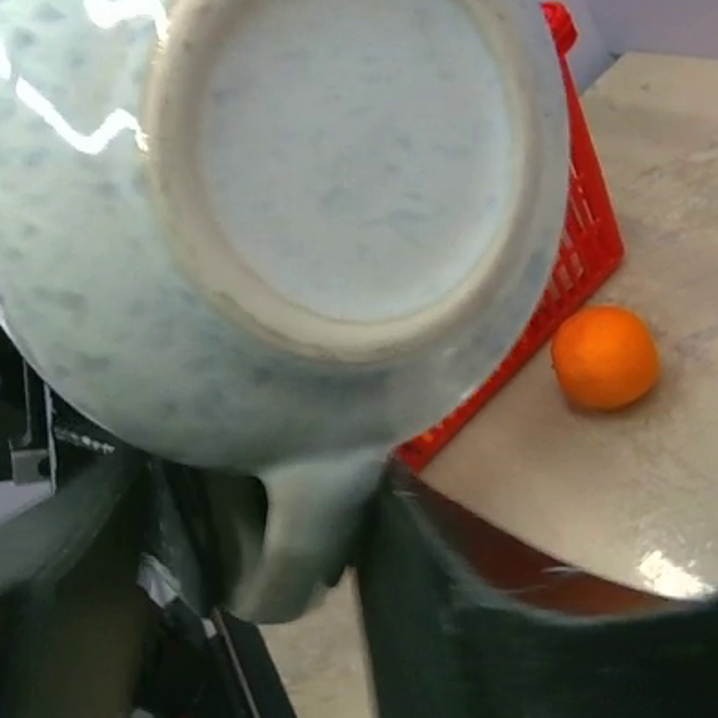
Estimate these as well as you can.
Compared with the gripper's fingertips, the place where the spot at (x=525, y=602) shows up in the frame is lower.
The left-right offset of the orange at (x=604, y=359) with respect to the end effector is 251 mm to the right.
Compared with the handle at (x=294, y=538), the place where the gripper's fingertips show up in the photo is higher.
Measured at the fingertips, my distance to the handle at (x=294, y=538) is 43 mm.
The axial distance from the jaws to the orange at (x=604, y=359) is 243 mm.
